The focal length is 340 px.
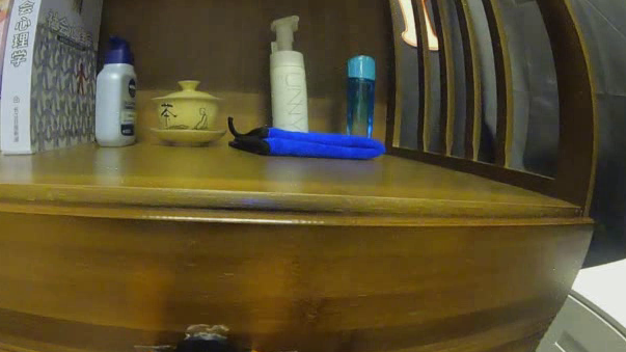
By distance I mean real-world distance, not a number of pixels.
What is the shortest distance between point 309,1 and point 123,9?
0.950 ft

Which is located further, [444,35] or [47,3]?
[444,35]

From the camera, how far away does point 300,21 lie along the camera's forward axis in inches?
19.19

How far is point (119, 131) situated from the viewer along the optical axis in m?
0.321

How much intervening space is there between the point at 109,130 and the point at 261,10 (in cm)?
31.5

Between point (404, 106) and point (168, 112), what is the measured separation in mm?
355

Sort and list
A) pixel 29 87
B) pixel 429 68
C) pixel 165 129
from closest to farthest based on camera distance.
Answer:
1. pixel 29 87
2. pixel 165 129
3. pixel 429 68

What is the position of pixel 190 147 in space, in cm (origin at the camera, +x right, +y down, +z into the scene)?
(-12.3, -3.5, 33.2)

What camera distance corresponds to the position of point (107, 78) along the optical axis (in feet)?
0.985

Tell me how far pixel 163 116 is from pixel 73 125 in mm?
111

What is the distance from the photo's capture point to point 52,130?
267mm

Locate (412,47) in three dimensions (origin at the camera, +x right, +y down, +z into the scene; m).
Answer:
(0.176, -0.234, 0.498)

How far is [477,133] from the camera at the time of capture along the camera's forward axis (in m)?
0.359

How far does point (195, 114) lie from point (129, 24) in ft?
0.773

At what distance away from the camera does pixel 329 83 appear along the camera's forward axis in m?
0.517

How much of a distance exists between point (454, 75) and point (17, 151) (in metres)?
0.494

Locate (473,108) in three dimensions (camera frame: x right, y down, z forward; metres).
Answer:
(0.192, -0.090, 0.354)

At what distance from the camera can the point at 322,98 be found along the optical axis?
1.694 ft

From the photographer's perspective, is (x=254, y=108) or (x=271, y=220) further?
(x=254, y=108)

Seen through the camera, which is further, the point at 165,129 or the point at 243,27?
the point at 243,27

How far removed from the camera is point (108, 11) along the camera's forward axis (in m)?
0.395

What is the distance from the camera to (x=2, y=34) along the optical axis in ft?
0.690

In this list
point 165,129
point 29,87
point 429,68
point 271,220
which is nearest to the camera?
point 271,220
